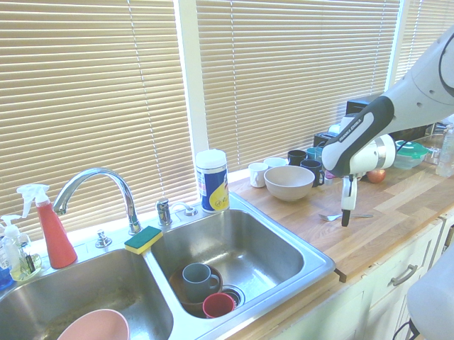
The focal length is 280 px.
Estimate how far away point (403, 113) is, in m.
0.508
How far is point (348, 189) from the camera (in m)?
0.766
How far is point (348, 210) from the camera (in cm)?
83.5
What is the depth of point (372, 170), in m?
0.697
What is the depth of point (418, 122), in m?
0.514
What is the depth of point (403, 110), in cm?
50.7
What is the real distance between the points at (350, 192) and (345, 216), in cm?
12.4
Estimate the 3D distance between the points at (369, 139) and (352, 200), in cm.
25.2
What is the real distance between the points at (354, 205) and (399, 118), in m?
0.325
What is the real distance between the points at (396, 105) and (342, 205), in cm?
35.1
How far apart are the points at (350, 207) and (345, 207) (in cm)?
1.3
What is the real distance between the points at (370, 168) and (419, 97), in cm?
24.2
